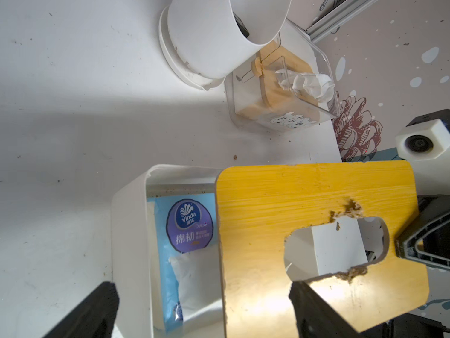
- Is the arm lined up on the blue tissue paper pack, give or take 3.9 cm? True or false?
- True
- How far to go forward till I'm level with the blue tissue paper pack? Report lengths in centimetres. Use a full sentence.
- The gripper's remaining advance to be level with the blue tissue paper pack is 7.6 cm.
